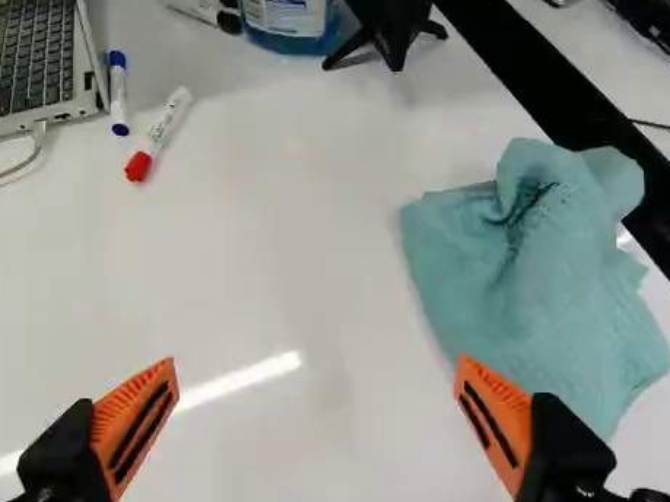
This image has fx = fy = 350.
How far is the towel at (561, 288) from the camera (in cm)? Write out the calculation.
Physical size ≈ 16.7 cm
Endpoints: (425, 310), (641, 276)
Size in the image = √((641 - 425)² + (310 - 276)²) = 219 px
Depth = focal length × physical size / size in the image = 350 × 16.7 / 219 = 26.7 cm
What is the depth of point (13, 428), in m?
0.262
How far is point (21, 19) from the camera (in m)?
0.427
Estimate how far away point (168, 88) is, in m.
0.393
